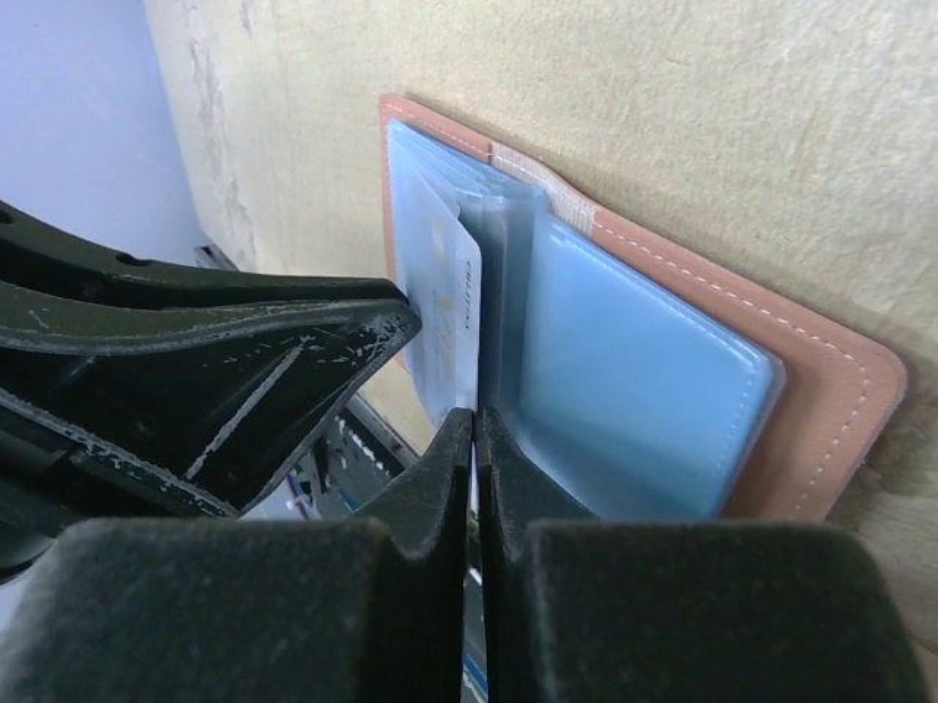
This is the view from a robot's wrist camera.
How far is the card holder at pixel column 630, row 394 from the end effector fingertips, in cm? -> About 4.5 centimeters from the card holder at pixel column 630, row 394.
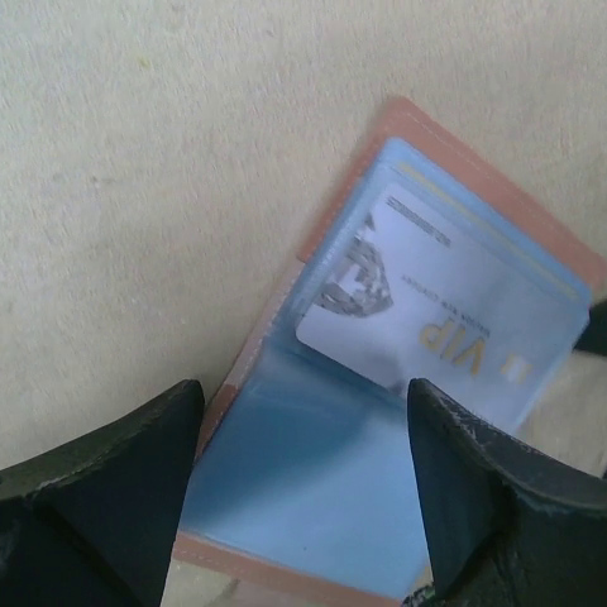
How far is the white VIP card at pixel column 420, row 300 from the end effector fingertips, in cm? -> About 4.5 centimeters from the white VIP card at pixel column 420, row 300.
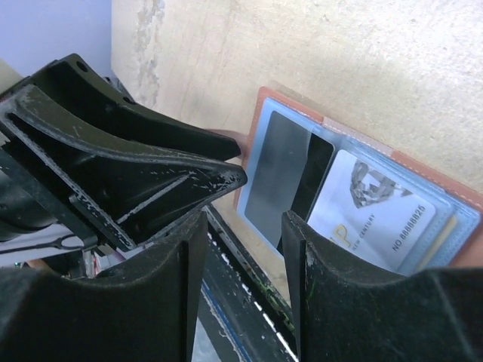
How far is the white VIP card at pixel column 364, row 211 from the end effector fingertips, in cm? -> About 5.9 centimeters from the white VIP card at pixel column 364, row 211.
